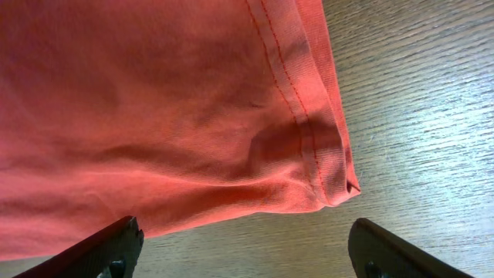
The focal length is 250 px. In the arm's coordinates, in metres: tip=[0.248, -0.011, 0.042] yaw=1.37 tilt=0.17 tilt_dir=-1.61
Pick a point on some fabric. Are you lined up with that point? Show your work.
Fabric: at (174, 127)
Spot straight below the gripper: (258, 167)
Error right in the image ≈ -0.048 m
Error up in the image ≈ 0.017 m
Image right, in the arm's axes = (cos(yaw), sin(yaw)) = (cos(1.37), sin(1.37)) = (0.199, 0.980)
Image up, in the arm's axes = (-sin(yaw), cos(yaw)) = (-0.980, 0.199)
Move = error right * image right + error up * image up = -0.048 * (0.199, 0.980) + 0.017 * (-0.980, 0.199) = (-0.026, -0.044) m
New position = tip + move = (0.248, -0.011) + (-0.026, -0.044) = (0.222, -0.055) m
Distance to move = sqrt((-0.026)^2 + (-0.044)^2) = 0.051 m
Lined up (within 0.02 m)? 0.051 >= 0.02, so no
